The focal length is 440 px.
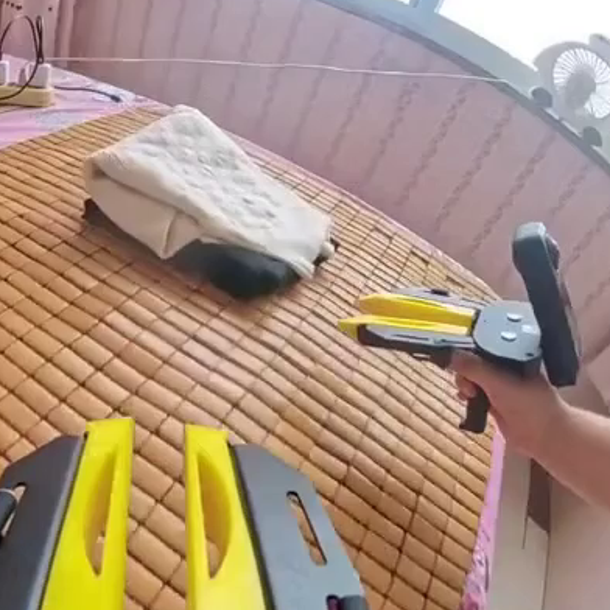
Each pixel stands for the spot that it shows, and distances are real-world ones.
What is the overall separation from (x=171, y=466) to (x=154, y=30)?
1.729 meters

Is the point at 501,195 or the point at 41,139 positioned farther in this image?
the point at 501,195

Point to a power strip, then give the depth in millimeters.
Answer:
(17,83), 809 millimeters

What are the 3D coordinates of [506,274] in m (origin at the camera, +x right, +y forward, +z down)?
(0.714, 1.540, -0.133)

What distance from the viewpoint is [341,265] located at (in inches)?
28.73

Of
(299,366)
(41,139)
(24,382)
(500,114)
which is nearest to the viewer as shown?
(24,382)

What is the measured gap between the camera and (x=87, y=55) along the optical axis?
5.221 feet

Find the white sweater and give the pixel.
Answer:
[210, 185]

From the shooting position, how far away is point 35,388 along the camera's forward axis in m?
0.339

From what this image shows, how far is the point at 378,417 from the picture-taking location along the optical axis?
50.1cm

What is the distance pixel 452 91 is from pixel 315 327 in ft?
3.729

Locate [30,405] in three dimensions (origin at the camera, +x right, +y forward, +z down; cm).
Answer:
(-23.8, 32.4, 8.0)

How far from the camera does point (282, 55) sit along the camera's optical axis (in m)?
1.450

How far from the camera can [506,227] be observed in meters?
1.458

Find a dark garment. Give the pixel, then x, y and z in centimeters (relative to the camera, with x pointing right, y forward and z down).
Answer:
(246,269), at (-6.8, 53.4, -4.3)

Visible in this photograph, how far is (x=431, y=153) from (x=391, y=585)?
135.7 cm

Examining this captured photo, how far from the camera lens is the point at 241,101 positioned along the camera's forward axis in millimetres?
1536

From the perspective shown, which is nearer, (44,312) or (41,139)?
(44,312)

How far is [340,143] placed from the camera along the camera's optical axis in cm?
151.0

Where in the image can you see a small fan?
(584, 80)

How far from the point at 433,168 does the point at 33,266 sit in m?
1.307
